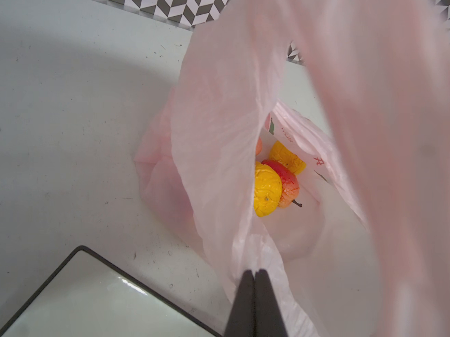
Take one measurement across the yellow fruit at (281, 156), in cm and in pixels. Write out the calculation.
Physical size ≈ 5.9 cm
Edges: (271, 148), (300, 172)
Apparent size = √((300 − 271)² + (172 − 148)²) = 38 px
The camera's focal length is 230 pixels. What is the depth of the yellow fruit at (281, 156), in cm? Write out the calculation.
Distance = focal length × physical size / apparent size = 230 × 5.9 / 38 = 35.7 cm
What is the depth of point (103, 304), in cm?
19.7
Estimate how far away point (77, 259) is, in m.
0.201
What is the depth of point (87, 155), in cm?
24.7
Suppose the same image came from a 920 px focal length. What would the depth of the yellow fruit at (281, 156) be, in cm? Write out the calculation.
Distance = focal length × physical size / apparent size = 920 × 5.9 / 38 = 142.8 cm
